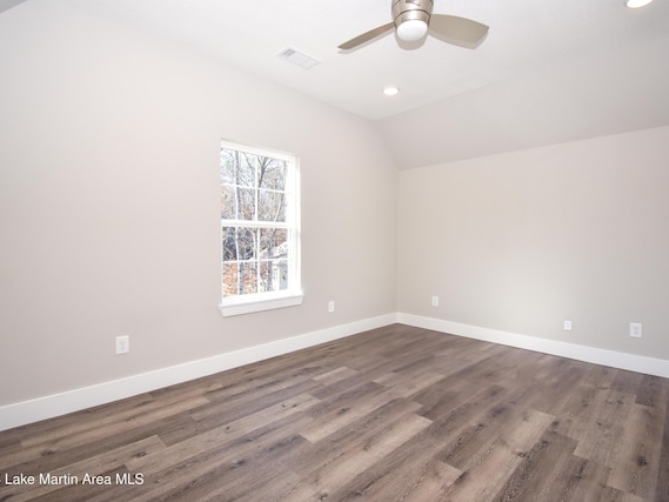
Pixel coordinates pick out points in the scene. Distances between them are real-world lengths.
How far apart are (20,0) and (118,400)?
2.39 m

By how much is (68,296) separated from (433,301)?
3844 mm

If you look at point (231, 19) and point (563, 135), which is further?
point (563, 135)

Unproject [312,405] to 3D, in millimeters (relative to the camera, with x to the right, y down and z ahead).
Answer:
(-159, 1102, 2543)

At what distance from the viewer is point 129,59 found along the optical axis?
2560mm

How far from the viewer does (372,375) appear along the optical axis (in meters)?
3.08

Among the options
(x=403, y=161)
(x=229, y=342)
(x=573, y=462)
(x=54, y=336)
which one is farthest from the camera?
(x=403, y=161)

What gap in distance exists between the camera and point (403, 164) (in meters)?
4.81

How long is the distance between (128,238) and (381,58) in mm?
2409

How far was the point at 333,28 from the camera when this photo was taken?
249cm

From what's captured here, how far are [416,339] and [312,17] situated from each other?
3.37 m

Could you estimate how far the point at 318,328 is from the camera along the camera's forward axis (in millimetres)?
3968

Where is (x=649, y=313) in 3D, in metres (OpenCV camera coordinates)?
(2.81, 0.56, 3.18)

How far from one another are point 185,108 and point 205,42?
518 millimetres

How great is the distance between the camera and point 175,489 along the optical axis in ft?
5.49

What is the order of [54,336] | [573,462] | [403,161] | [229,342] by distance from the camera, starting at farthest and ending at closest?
1. [403,161]
2. [229,342]
3. [54,336]
4. [573,462]

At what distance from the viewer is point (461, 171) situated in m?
4.35

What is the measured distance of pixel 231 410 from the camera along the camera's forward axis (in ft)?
8.02

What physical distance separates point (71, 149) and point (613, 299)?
15.2 ft

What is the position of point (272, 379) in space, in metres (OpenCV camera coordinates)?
(-0.52, 1.08, 2.99)

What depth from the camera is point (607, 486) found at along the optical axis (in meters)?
1.74

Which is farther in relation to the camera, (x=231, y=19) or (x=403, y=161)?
(x=403, y=161)

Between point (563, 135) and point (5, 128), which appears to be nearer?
point (5, 128)
